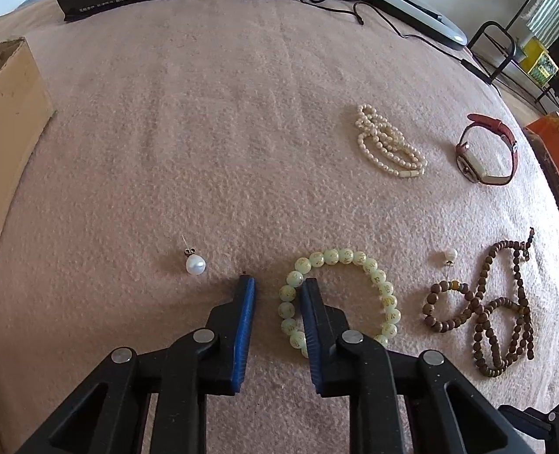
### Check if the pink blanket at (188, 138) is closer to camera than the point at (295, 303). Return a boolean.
false

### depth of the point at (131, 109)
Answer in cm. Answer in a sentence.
Along the camera's viewing axis, the point at (131, 109) is 13.8 centimetres out.

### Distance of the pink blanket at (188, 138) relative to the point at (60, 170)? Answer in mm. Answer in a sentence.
The estimated distance from the pink blanket at (188, 138) to the point at (60, 170) is 80 millimetres.

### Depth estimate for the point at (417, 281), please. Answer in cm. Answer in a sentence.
Measured from the camera, the point at (417, 281) is 13.7 centimetres away.

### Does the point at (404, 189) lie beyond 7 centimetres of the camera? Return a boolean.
true

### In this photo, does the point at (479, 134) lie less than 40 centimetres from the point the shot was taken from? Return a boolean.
true

